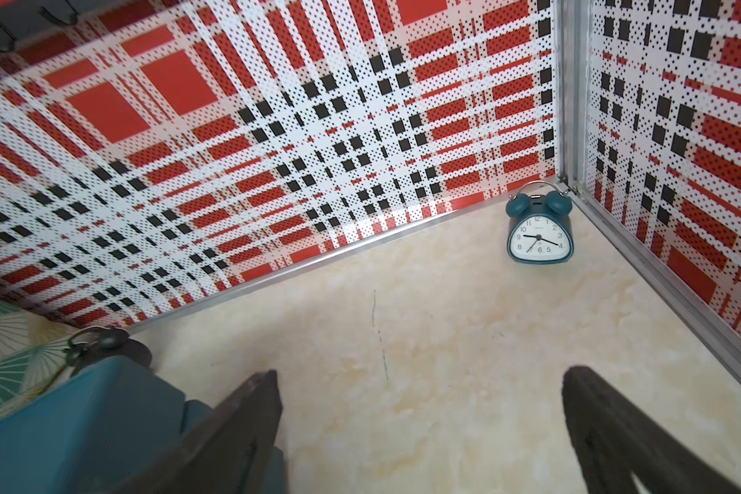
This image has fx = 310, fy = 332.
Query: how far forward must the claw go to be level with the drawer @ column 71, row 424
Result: Looks like 5.4 cm.
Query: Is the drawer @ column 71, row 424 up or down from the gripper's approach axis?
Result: It's down in the gripper's frame.
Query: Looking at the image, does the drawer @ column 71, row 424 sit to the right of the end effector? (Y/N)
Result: N
